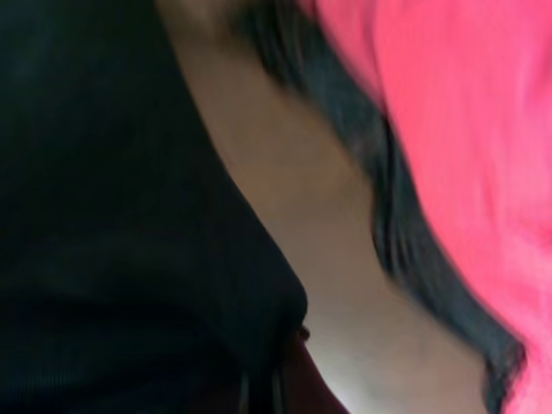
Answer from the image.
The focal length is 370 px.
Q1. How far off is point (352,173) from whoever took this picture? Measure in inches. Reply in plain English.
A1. The estimated depth of point (352,173) from the camera is 13.1 inches.

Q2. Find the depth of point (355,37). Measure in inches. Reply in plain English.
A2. The estimated depth of point (355,37) from the camera is 12.0 inches.

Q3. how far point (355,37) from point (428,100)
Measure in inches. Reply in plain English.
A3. The straight-line distance between point (355,37) and point (428,100) is 3.1 inches.

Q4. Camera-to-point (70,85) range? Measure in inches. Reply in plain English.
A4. Looking through the camera, point (70,85) is about 11.9 inches away.

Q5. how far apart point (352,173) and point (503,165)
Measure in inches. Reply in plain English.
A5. Point (352,173) and point (503,165) sit about 4.9 inches from each other.

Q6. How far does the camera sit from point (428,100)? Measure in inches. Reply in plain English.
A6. In camera coordinates, point (428,100) has a depth of 12.2 inches.

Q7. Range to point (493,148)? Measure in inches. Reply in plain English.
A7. The camera sees point (493,148) at a depth of 12.5 inches.

